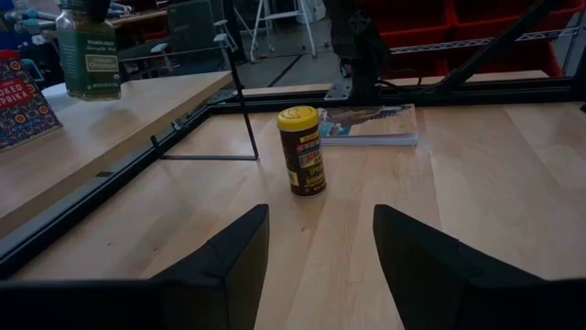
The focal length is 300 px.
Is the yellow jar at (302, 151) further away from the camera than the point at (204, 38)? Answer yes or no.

No

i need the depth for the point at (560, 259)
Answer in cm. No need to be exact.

I'd estimate 26 cm.

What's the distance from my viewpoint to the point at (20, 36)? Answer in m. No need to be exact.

It's 3.13 m away.

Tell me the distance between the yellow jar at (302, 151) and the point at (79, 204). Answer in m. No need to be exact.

Straight line: 0.35 m.

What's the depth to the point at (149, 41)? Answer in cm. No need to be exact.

Approximately 321 cm.

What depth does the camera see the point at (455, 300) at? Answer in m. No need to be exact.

Roughly 0.06 m.

